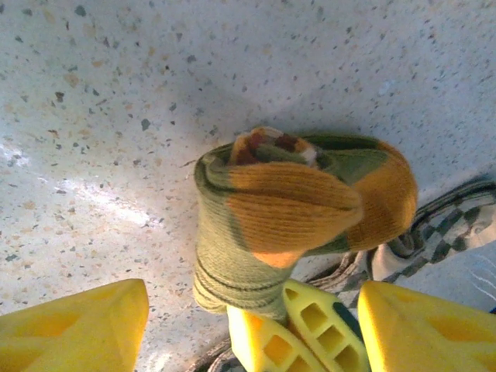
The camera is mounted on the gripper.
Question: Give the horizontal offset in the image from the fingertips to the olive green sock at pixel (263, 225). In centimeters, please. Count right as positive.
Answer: 0.4

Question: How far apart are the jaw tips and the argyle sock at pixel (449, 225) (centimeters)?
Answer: 23.7

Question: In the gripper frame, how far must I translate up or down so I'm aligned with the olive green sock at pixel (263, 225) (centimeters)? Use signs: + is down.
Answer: -1.7

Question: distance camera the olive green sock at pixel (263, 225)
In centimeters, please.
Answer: 9.8

